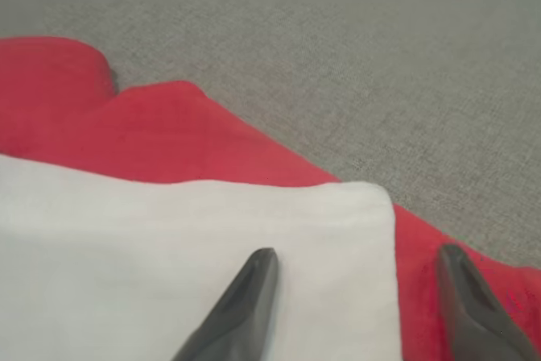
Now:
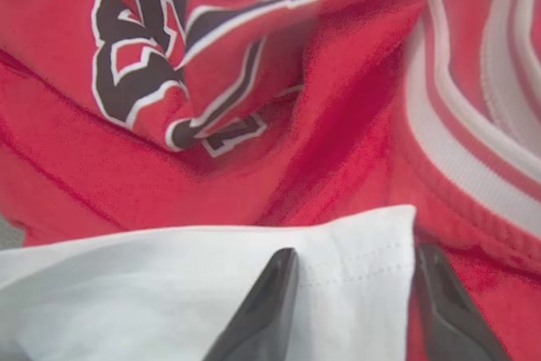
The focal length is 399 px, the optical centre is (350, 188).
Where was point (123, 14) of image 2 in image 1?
out of view
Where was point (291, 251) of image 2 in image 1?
on the gripper
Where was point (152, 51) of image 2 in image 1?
out of view
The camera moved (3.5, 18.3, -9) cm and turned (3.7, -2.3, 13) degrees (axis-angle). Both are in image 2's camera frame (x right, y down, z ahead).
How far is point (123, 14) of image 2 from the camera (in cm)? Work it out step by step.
Same point in image 1: out of view, so can't triangulate
Depth ≈ 14.9 cm
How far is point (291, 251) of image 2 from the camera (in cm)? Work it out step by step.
Same point in image 1: it moves with the camera, so can't triangulate
Depth ≈ 10.2 cm
